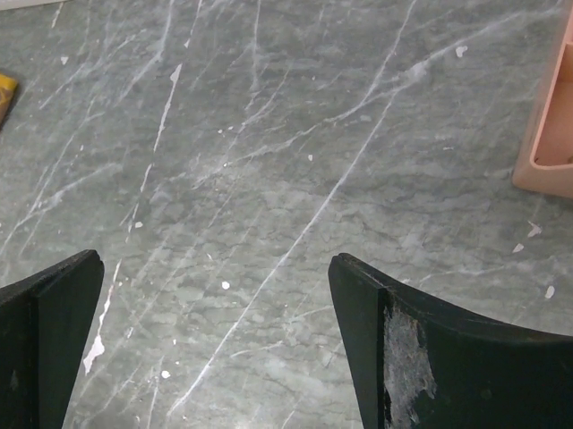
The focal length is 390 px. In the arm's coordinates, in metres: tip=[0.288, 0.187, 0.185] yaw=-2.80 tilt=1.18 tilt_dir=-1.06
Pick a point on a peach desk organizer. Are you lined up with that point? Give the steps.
Peach desk organizer: pixel (569, 122)
Spot straight below the gripper: (311, 293)
Gap right in the picture: about 0.182 m
Gap up in the picture: about 0.107 m
Picture right, in the arm's axes = (cos(yaw), sin(yaw)) = (cos(-2.80), sin(-2.80)) = (-0.942, -0.335)
Picture up, in the arm's axes = (-sin(yaw), cos(yaw)) = (0.335, -0.942)
Move = gap right * picture right + gap up * picture up = 0.182 * (-0.942, -0.335) + 0.107 * (0.335, -0.942) = (-0.136, -0.162) m
Target = tip + move = (0.288, 0.187) + (-0.136, -0.162) = (0.152, 0.025) m
Distance to move = sqrt((-0.136)^2 + (-0.162)^2) = 0.212 m
Lined up (within 0.02 m)? 0.212 >= 0.02, so no
